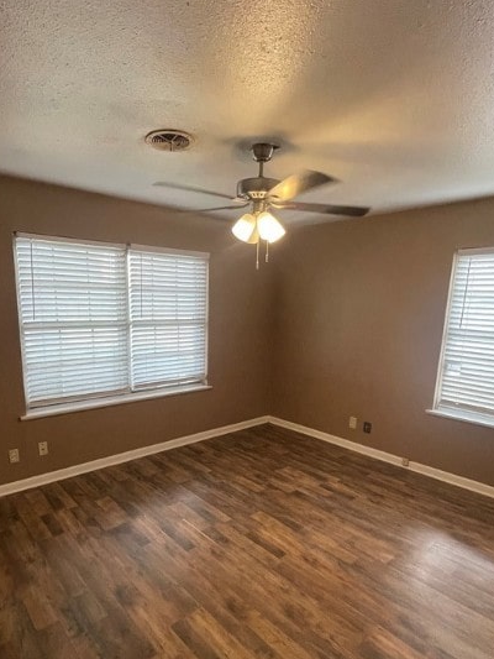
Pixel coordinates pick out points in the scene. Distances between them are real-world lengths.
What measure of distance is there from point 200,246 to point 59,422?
2230 millimetres

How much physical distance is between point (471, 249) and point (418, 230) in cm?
49

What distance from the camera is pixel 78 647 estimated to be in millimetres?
1459

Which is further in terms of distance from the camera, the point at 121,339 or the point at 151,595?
the point at 121,339

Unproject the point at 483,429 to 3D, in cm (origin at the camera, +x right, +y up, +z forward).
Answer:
(199, -88, 315)

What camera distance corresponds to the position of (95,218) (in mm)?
3234

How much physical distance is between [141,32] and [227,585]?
8.14ft

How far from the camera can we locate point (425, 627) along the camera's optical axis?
1.71 metres

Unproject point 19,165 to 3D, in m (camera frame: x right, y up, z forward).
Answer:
(-1.53, 1.06, 2.54)

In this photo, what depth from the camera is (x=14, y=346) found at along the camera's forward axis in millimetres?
2801

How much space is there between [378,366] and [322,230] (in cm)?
161

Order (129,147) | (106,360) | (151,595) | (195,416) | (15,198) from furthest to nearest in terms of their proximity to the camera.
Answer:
(195,416) > (106,360) > (15,198) > (129,147) > (151,595)

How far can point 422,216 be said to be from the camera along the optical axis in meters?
3.60

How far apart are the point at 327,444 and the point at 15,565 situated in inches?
125

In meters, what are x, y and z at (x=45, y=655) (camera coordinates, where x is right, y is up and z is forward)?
(-0.91, -1.47, 1.40)

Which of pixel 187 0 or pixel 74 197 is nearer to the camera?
pixel 187 0

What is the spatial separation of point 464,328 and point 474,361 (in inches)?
11.8

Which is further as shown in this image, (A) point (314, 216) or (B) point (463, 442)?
(A) point (314, 216)

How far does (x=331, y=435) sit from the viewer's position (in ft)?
13.7

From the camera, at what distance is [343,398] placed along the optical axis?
4.11 meters

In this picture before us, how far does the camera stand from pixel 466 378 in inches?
132

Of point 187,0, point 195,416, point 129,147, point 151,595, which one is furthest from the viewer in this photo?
point 195,416

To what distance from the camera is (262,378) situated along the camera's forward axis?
4.76 metres
